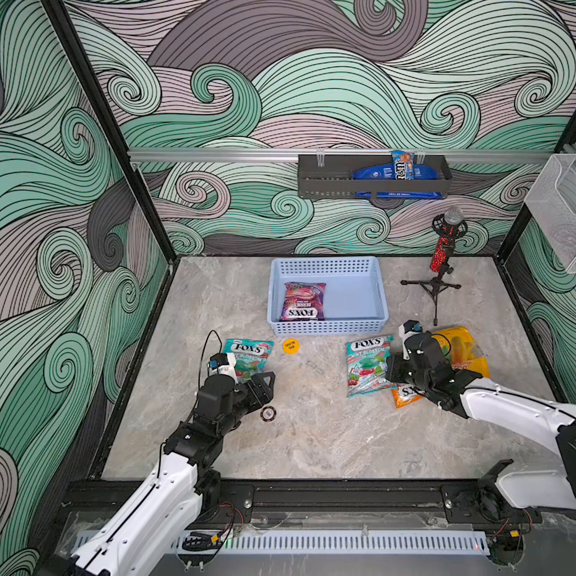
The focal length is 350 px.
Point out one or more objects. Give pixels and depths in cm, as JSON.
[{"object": "red microphone on tripod", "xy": [448, 227], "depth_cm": 97.7}, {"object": "blue package in shelf", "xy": [380, 171], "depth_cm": 94.9}, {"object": "small snack packet in shelf", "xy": [403, 161], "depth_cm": 92.4}, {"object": "white slotted cable duct", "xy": [179, 543], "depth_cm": 70.7}, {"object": "black base mounting rail", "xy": [286, 504], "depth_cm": 76.0}]
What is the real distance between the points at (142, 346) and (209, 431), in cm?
54.7
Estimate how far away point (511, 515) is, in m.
0.631
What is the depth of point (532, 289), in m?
1.113
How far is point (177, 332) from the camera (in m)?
1.034
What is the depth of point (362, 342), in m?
0.963
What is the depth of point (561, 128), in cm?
93.1
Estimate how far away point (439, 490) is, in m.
0.772
